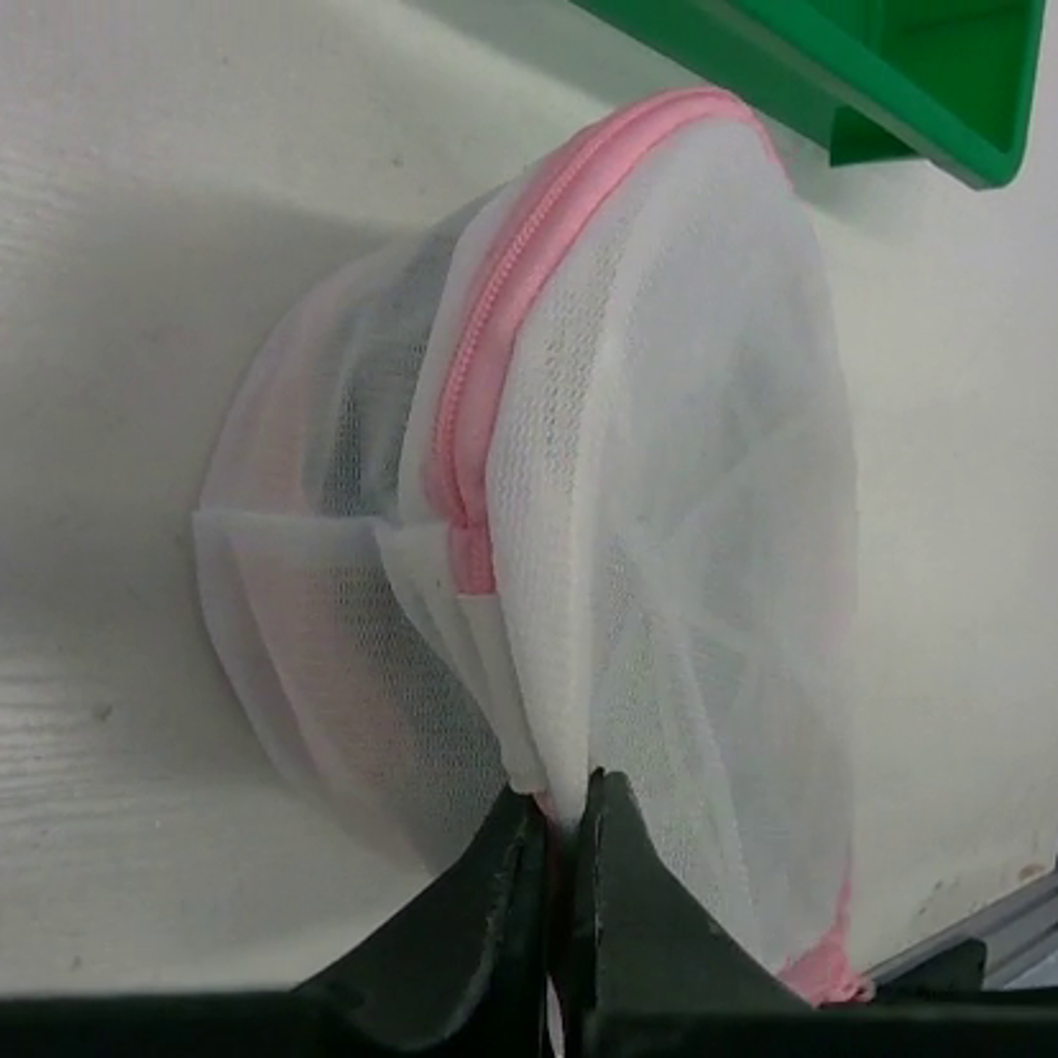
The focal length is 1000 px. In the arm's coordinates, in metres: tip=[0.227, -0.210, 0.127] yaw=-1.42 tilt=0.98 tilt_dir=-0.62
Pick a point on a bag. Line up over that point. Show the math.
Bag: pixel (527, 512)
Going straight down, the gripper lands at: (470, 743)
Gap right in the picture ≈ -0.016 m, after correcting for the viewing angle (in raw pixels, the point is right of the landing spot)
Gap up in the picture ≈ 0.042 m
Picture right, in the arm's axes = (cos(yaw), sin(yaw)) = (cos(-1.42), sin(-1.42)) = (0.150, -0.989)
Picture up, in the arm's axes = (-sin(yaw), cos(yaw)) = (0.989, 0.150)
Move = gap right * picture right + gap up * picture up = -0.016 * (0.150, -0.989) + 0.042 * (0.989, 0.150) = (0.039, 0.022) m
Target = tip + move = (0.227, -0.210) + (0.039, 0.022) = (0.266, -0.188) m
Distance to move = sqrt(0.039^2 + 0.022^2) = 0.045 m
Lined up to begin with (within 0.02 m)? 0.045 >= 0.02, so no
